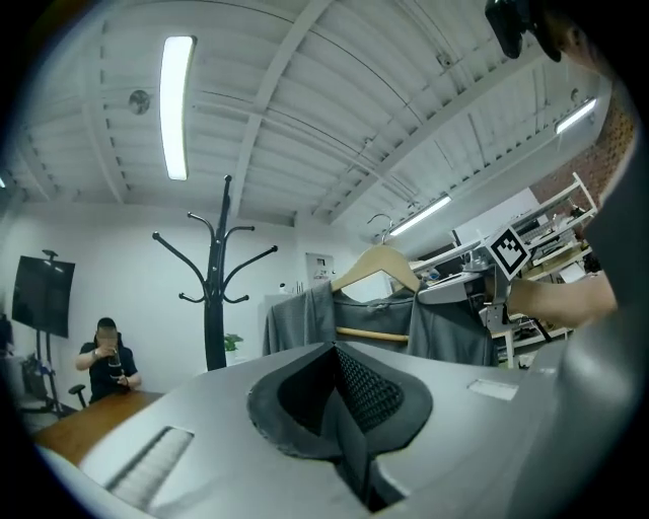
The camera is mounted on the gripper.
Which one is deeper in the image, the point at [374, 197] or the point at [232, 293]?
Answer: The point at [374, 197]
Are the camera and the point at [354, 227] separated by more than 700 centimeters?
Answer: No
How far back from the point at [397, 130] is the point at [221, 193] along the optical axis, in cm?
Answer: 44 centimeters
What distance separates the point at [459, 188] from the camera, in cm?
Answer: 202 centimeters
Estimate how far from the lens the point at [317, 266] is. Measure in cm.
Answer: 209 centimeters
